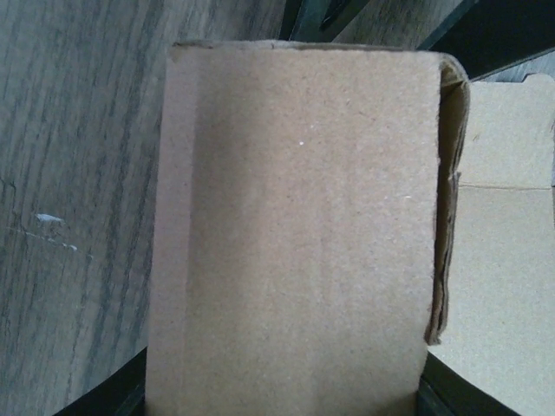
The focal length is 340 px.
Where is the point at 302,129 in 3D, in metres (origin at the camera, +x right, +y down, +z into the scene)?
(0.004, -0.014, 0.058)

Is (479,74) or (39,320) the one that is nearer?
(479,74)

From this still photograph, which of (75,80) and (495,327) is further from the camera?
(495,327)

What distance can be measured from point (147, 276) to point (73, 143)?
0.226ft

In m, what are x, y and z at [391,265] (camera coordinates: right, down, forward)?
(0.019, 0.009, 0.058)

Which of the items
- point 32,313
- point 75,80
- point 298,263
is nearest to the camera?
point 298,263

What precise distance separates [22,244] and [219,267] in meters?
0.152

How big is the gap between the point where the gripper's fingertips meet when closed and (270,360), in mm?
39

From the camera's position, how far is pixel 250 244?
5.7 cm

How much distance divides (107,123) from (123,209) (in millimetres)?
38

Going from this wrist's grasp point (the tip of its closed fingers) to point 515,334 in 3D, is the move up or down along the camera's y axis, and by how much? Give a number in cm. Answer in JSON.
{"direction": "down", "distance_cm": 2.7}

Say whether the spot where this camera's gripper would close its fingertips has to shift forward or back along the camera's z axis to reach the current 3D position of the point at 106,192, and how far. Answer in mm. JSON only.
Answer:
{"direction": "forward", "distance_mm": 59}

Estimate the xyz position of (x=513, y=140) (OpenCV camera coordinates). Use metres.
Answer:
(0.103, -0.031, 0.148)

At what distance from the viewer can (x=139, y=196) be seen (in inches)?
6.07

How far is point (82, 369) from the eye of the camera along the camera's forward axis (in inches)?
6.86

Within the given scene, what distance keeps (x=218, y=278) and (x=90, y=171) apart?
0.124m

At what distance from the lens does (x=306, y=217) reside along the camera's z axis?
0.057 meters

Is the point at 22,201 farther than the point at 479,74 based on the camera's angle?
Yes

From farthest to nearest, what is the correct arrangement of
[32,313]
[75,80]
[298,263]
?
[32,313]
[75,80]
[298,263]

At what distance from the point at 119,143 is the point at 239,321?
0.122 metres

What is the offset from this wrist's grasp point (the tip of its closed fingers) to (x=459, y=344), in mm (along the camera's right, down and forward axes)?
(89, 33, 75)

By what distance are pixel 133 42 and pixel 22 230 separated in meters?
0.101

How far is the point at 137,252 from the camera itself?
160 mm

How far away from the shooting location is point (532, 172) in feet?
0.497

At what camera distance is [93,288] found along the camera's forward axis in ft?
0.539

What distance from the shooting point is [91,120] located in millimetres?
147

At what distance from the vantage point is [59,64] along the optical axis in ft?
0.465
